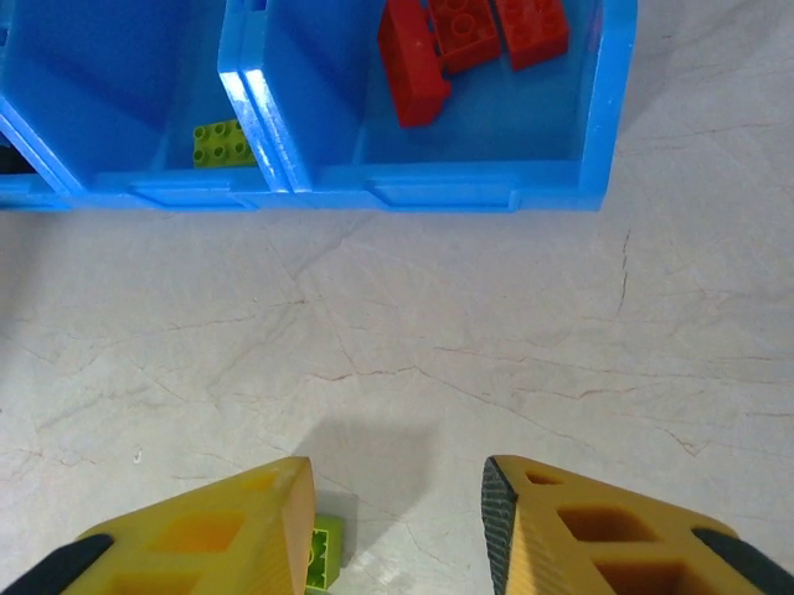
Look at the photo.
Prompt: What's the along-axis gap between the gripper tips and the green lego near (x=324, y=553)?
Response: 0.107 meters

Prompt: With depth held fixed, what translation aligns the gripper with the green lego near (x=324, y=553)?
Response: 0.038 meters left, 0.168 meters down

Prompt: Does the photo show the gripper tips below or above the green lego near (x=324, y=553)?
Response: above

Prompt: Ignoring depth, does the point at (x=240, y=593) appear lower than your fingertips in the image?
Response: yes

